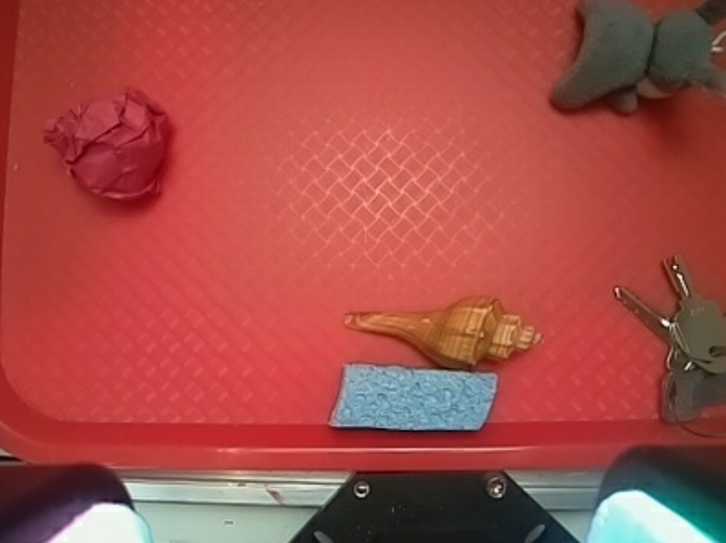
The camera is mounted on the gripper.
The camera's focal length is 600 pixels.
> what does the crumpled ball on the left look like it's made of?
It looks like crumpled paper.
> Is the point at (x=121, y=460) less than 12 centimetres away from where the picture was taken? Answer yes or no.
No.
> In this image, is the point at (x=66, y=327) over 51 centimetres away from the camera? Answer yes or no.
No.
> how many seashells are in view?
There is one seashell.
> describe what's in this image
A red textured tray holds a crumpled reddish-pink ball, a gray plush toy, a brown spiral shell, a blue sponge-like piece and some keys, with parts of the gripper at the bottom edge.
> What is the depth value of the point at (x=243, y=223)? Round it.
29 centimetres.
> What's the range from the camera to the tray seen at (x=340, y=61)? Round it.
30 centimetres.
